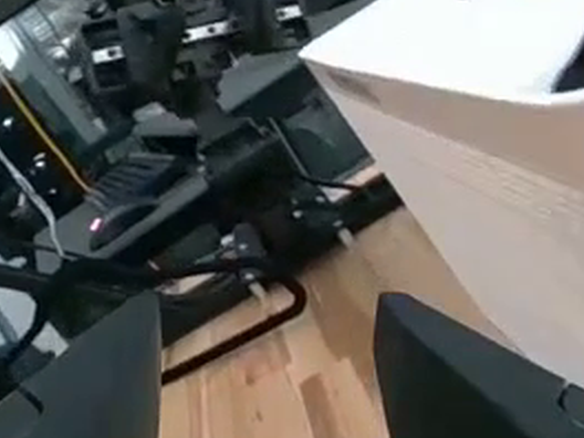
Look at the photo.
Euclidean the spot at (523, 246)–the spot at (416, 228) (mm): 461
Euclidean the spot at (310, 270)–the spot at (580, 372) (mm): 457
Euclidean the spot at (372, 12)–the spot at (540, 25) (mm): 113
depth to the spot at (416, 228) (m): 0.708
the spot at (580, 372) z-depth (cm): 31.6
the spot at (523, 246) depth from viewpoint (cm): 24.8
